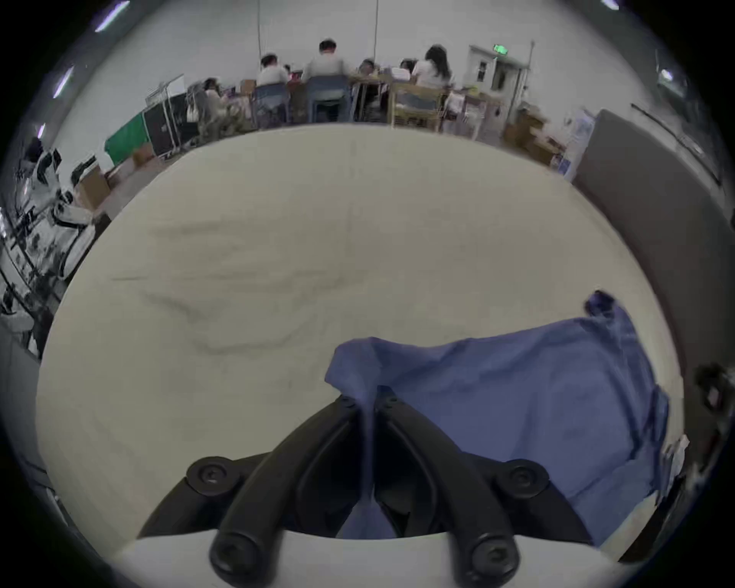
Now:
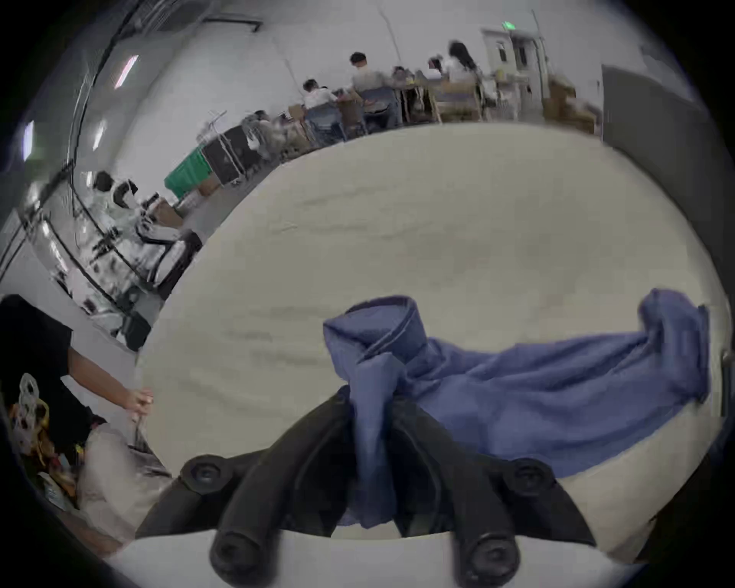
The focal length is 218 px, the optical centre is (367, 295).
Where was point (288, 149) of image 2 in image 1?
[227, 126]
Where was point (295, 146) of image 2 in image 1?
[235, 123]
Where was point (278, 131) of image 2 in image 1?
[222, 105]
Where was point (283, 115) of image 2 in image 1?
[233, 88]
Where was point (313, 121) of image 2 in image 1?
[260, 100]
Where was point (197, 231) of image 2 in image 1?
[117, 209]
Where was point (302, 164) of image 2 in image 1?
[208, 151]
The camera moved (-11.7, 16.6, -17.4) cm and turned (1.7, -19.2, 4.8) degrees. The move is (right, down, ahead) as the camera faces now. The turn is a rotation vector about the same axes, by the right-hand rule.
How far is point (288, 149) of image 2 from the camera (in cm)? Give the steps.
Same point in image 1: (227, 126)
Lens distortion: too large to triangulate
Depth ~ 302.5 cm
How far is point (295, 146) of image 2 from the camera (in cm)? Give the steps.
Same point in image 1: (235, 123)
Lens distortion: too large to triangulate
Depth ~ 308.2 cm
